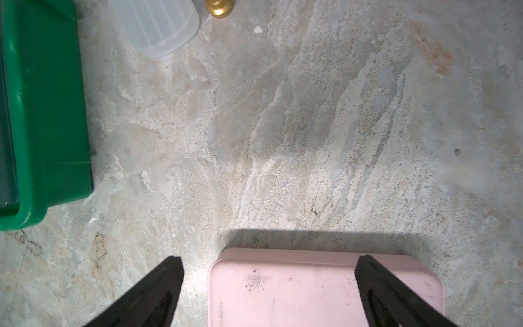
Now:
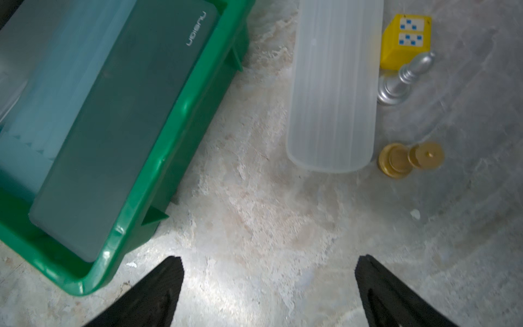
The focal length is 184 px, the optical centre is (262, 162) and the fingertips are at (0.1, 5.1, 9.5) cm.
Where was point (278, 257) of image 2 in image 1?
[185, 134]
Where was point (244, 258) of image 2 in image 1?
[164, 153]
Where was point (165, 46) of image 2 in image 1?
out of view
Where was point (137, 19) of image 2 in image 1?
out of view
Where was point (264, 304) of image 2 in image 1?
[195, 172]
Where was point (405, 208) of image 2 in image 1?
[248, 31]
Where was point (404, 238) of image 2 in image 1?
[259, 52]
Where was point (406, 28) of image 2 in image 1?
out of view
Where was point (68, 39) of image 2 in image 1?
out of view
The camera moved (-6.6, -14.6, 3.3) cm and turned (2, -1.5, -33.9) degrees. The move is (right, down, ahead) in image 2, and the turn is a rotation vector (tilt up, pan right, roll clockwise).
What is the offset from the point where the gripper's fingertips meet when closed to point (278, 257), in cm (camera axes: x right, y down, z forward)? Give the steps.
Match in image 1: (185, 134)
Lens distortion: small
Corrected for the turn = (185, 134) rotated by (-2, 1.5, 33.9) degrees = (217, 104)
Shift in y = 104 - 257 = -153 px
Pixels from centre = 104 - 162 = -58 px
Depth = (focal length * move down - pixels from centre * move ahead) / shift = (184 * (-14.6) - (-58) * 3.3) / (-153) = (-2686.4 - (-191.4)) / (-153) = -2495 / (-153) = 16.3 cm
Right of the camera: about 1.4 cm
Down from the camera: about 7.9 cm
Offset = (right, down, depth) - fingertips = (1.4, 7.9, 16.3) - (0.1, 5.1, 9.5) = (1.3, 2.8, 6.8) cm
Between the fingers? no
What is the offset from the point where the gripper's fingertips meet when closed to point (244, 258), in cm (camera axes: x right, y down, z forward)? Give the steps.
Match in image 1: (164, 153)
Lens distortion: small
Corrected for the turn = (164, 153) rotated by (-2, 1.5, 33.9) degrees = (190, 108)
Shift in y = 108 - 258 = -150 px
Pixels from centre = 108 - 162 = -54 px
Depth = (focal length * move down - pixels from centre * move ahead) / shift = (184 * (-14.6) - (-54) * 3.3) / (-150) = (-2686.4 - (-178.2)) / (-150) = -2508.2 / (-150) = 16.7 cm
Right of the camera: about -1.7 cm
Down from the camera: about 8.2 cm
Offset = (right, down, depth) - fingertips = (-1.7, 8.2, 16.7) - (0.1, 5.1, 9.5) = (-1.8, 3.1, 7.2) cm
Between the fingers? no
